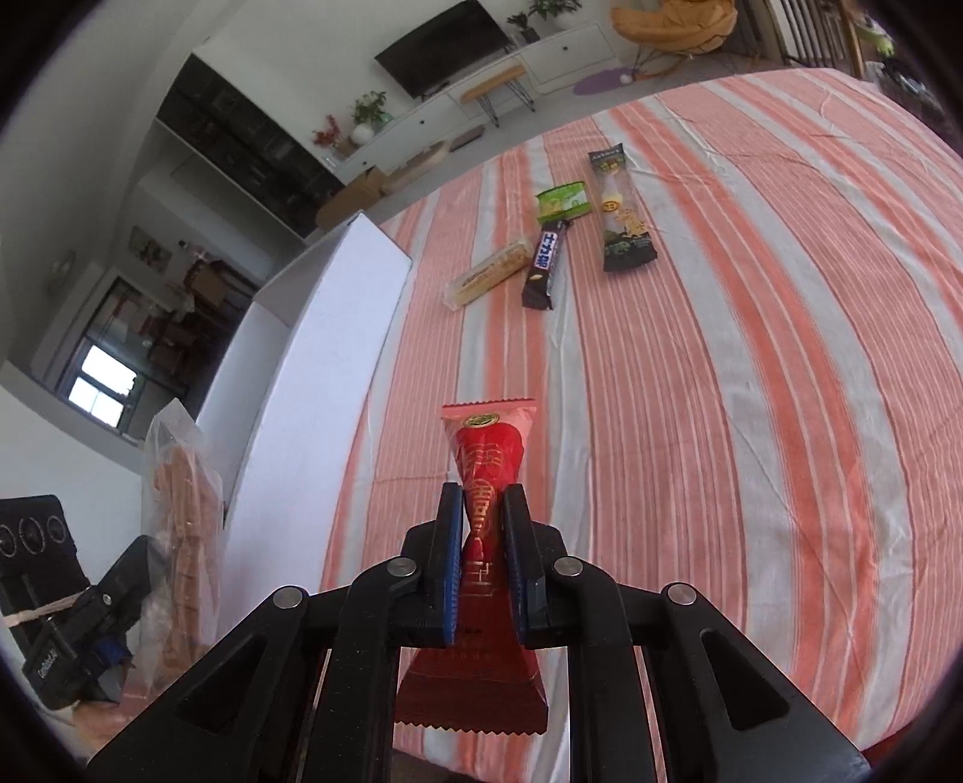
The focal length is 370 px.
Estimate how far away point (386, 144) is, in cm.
237.8
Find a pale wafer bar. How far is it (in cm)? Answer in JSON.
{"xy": [491, 271], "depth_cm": 33.3}
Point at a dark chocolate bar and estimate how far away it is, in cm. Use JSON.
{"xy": [545, 262], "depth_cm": 29.5}
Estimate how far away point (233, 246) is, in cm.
348.0
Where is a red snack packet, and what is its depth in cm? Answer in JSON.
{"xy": [485, 449], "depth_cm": 12.3}
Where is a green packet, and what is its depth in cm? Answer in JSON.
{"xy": [563, 202], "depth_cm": 33.6}
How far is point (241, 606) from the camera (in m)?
0.230
